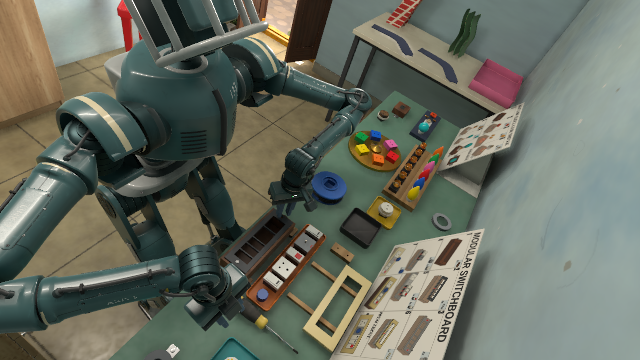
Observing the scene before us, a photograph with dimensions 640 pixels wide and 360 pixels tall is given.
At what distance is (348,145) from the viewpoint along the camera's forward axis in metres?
1.399

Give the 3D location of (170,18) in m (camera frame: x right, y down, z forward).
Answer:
(-0.275, -0.297, 0.639)

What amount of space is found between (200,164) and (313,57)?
2420mm

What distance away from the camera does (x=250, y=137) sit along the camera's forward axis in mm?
2456

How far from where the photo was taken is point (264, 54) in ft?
2.900

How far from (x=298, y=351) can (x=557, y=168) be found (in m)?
0.788

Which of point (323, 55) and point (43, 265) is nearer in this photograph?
point (43, 265)

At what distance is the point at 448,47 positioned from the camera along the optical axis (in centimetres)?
247.4

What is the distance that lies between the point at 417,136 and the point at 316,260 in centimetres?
83.0

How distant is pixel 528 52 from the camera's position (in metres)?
2.299

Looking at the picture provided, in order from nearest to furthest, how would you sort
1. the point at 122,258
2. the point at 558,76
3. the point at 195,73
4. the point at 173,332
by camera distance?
the point at 195,73, the point at 173,332, the point at 558,76, the point at 122,258

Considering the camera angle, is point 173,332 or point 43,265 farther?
point 43,265

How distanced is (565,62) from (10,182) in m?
2.736

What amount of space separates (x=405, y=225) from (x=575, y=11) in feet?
6.199

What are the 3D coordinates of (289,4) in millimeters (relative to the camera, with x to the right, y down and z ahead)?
(-362, -2084, 4124)

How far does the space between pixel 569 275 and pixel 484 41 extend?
2.279 m

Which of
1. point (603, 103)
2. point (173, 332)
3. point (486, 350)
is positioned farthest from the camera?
point (603, 103)

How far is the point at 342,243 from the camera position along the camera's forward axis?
109.1cm

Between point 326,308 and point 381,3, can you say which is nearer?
point 326,308

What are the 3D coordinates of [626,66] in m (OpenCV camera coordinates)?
(0.771, -0.286, 0.874)

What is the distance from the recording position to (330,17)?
2.898 metres

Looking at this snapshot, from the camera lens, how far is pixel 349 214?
44.79 inches

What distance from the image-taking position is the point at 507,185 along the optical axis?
1.185 metres
